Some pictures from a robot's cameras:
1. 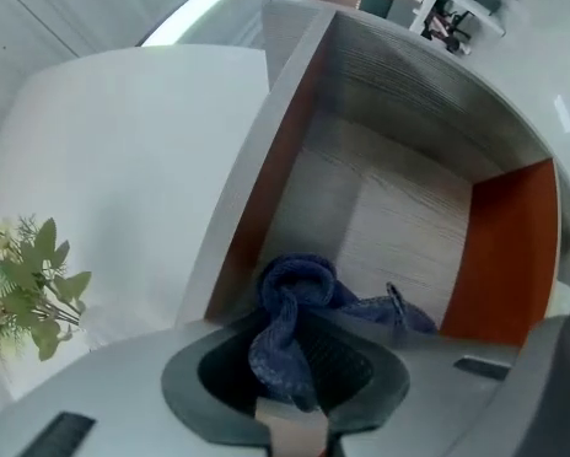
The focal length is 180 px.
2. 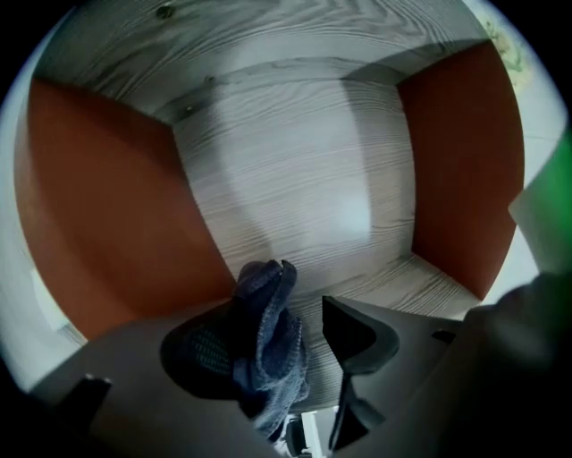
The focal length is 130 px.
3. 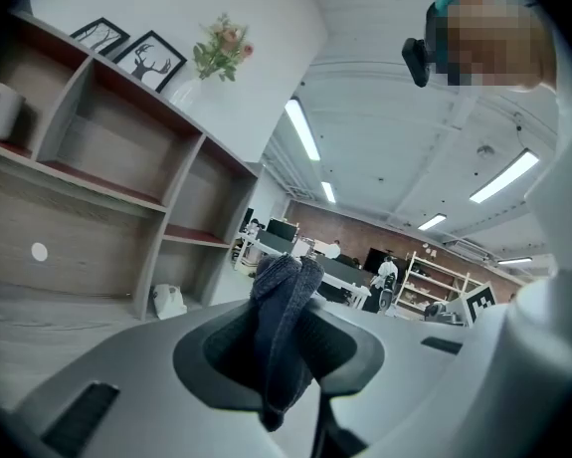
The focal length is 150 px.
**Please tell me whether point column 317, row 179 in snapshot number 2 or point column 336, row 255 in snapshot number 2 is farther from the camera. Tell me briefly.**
point column 336, row 255 in snapshot number 2

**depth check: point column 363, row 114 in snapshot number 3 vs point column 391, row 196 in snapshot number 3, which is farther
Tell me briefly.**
It's point column 391, row 196 in snapshot number 3.

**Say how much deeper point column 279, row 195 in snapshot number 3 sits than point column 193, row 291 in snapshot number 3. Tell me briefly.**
It's 4181 millimeters deeper.

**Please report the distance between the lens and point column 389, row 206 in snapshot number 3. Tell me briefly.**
Its depth is about 3651 millimeters.

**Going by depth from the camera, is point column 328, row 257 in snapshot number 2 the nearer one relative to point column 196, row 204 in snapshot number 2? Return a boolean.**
False

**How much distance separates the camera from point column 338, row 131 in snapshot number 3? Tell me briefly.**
It's roughly 2101 millimeters from the lens.

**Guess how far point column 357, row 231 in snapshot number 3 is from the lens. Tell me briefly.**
It's about 4702 millimeters away.

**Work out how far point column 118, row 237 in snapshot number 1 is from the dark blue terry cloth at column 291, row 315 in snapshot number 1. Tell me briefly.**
Just about 259 millimeters.

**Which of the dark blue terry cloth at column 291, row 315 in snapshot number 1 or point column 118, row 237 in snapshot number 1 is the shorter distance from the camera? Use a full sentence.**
I'd say the dark blue terry cloth at column 291, row 315 in snapshot number 1.

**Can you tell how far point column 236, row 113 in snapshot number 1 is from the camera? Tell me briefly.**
214 millimeters.

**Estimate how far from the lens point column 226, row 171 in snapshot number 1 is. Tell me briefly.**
Close to 210 millimeters.

